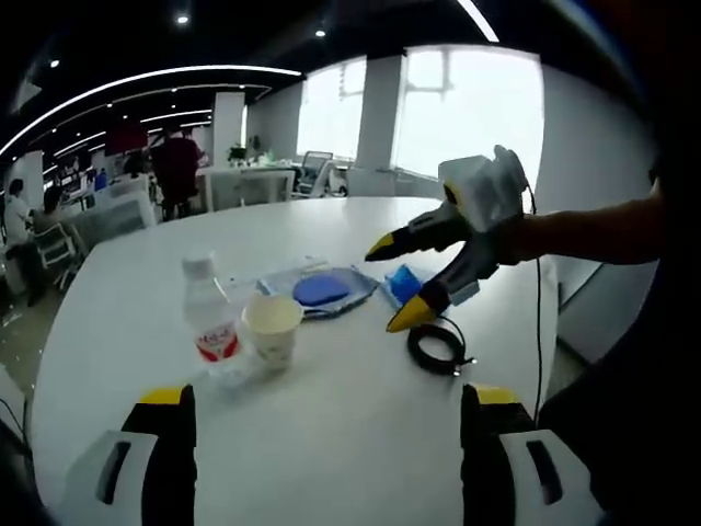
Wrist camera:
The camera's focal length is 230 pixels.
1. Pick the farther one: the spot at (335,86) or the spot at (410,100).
the spot at (335,86)
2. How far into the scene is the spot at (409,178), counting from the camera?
97.9 in
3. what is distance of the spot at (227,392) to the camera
9.8 in
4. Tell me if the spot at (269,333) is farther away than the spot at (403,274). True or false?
false
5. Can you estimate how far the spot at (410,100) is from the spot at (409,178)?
41.1 in
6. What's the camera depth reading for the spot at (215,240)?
24.2 in
